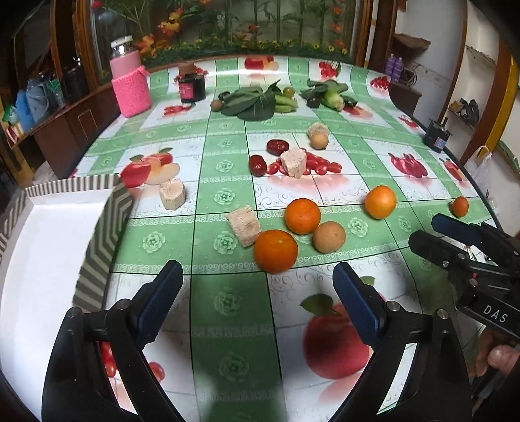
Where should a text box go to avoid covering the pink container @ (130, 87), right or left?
right
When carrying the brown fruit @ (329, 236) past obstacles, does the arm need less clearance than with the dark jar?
yes
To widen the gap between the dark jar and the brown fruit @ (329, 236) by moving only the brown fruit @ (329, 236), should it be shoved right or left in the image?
right
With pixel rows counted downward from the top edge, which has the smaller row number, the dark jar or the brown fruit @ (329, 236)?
the dark jar
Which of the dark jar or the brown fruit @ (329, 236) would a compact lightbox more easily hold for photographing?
the brown fruit
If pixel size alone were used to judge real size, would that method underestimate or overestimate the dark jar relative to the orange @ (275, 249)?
underestimate
